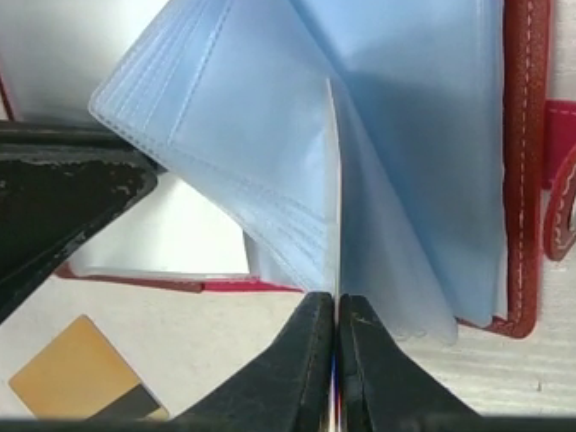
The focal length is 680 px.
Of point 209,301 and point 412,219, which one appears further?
point 209,301

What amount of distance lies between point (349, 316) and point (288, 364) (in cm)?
3.0

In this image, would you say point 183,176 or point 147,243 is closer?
point 183,176

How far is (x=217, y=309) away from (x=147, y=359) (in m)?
0.050

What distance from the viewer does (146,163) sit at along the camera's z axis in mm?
191

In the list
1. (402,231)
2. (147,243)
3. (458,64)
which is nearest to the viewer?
(458,64)

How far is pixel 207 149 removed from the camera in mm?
187

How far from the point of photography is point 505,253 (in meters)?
0.164

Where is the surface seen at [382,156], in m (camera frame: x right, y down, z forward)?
(0.024, -0.015, 0.168)

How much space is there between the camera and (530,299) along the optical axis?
166 mm

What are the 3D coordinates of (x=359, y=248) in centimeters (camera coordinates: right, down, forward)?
(1.8, 0.8, 17.1)

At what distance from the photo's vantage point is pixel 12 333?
0.305 meters

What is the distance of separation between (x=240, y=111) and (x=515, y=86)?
71mm

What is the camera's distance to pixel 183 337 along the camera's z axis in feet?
0.808

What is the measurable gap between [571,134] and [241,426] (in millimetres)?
104

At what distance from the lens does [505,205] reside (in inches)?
6.33

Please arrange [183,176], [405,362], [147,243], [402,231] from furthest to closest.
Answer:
[147,243] → [183,176] → [402,231] → [405,362]

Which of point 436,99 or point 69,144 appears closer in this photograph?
point 436,99

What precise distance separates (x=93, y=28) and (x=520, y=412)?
164 mm

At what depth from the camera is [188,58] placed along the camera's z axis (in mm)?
181

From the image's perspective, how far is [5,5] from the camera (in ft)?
0.692

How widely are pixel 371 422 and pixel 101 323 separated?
20.9 centimetres

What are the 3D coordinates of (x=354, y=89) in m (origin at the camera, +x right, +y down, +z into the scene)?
(0.016, -0.031, 0.164)
